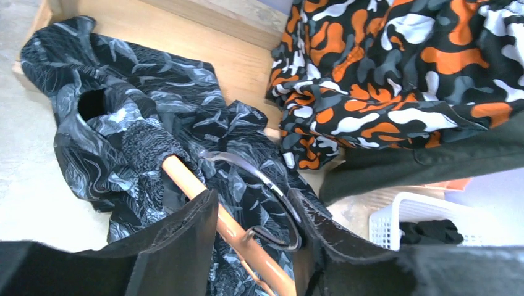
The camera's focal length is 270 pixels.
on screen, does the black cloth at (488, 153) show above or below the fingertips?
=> The black cloth at (488, 153) appears above the fingertips in the shot.
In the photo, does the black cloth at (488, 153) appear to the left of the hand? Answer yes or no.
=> no
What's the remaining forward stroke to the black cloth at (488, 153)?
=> That'd be 0.111 m.
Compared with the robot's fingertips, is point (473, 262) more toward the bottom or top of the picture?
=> Point (473, 262) is nearer the bottom of the picture than the robot's fingertips.
